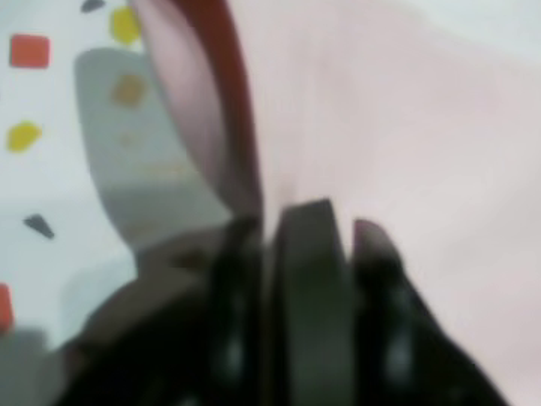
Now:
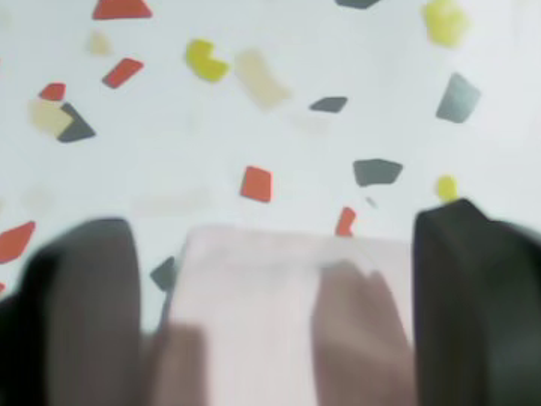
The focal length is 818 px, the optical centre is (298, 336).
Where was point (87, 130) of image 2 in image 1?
out of view
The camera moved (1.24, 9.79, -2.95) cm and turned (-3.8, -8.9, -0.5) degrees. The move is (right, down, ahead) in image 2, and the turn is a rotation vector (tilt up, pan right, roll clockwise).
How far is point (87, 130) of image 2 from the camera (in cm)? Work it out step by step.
Same point in image 1: out of view, so can't triangulate
Depth ≈ 19.3 cm
